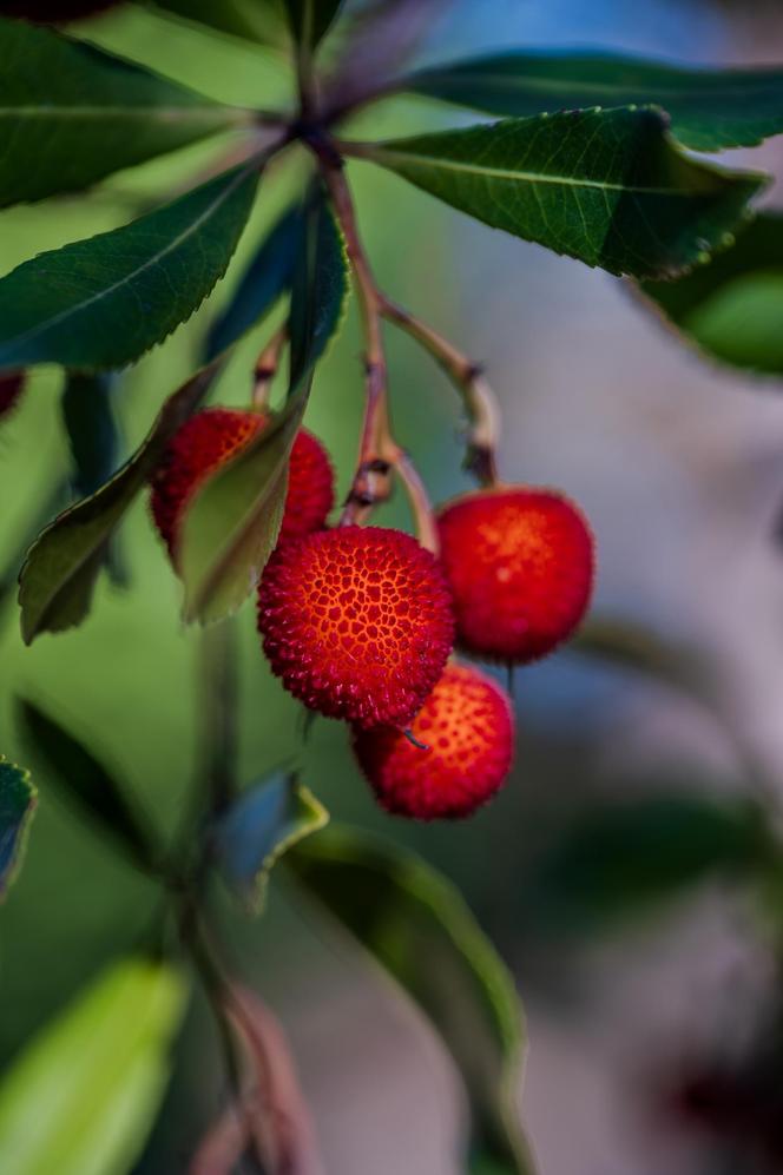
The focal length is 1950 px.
Operator: Need to know how long the fruit stem located at (376, 384) is before moving on. Give it in inches.
Robot: around 1.8 in
Operator: What's the fruit stem located at (376, 384)'s width (inches)?
Robot: around 0.1 in
Operator: the orange-red fruit located at (355, 624) how wide
Give it in inches.
Robot: around 0.8 in
Operator: Measure longest side of the cluster of red fruit located at (402, 613). Give it in inches.
Robot: around 2.0 in
Operator: Of the dark green leaf located at (261, 466) and the leaf midrib located at (519, 173), which has the smaller depth?
Robot: the dark green leaf
